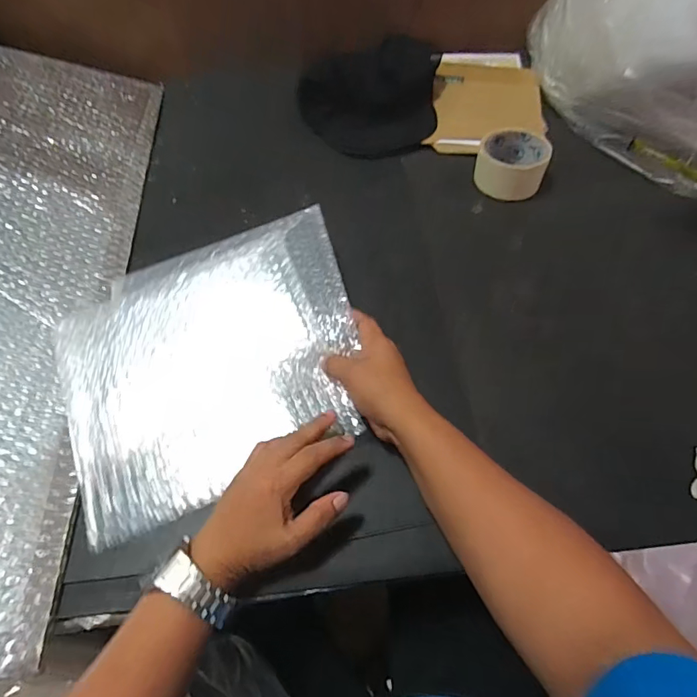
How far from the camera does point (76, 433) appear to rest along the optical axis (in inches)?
17.13

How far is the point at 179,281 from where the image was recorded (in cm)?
48.3

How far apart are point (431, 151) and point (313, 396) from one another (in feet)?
1.39

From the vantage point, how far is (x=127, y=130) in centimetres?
69.3

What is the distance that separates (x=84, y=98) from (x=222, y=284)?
0.47 m

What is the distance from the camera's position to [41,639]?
1.156 feet

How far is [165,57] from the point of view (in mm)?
750

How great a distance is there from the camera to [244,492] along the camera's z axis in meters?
0.36

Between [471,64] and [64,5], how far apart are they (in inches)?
24.74

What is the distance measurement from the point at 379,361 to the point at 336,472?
0.11 m

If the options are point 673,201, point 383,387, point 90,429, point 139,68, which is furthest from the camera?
point 139,68

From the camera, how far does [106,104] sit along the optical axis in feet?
2.33

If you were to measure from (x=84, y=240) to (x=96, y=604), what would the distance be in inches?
15.78

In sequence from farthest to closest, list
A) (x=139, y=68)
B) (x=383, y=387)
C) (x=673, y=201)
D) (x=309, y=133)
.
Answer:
1. (x=139, y=68)
2. (x=309, y=133)
3. (x=673, y=201)
4. (x=383, y=387)

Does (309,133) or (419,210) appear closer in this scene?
(419,210)

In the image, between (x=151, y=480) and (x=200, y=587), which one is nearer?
(x=200, y=587)

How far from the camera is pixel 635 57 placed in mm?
537

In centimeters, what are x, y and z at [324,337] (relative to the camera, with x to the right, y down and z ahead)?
(-2.3, -1.1, 45.0)

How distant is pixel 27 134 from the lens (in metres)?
0.62

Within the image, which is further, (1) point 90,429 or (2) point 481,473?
(1) point 90,429

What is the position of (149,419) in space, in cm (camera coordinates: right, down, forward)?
(-18.7, 6.6, 44.1)

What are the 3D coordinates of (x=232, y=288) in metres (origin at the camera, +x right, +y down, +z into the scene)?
(-0.118, -0.061, 0.476)

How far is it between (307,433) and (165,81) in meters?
0.69
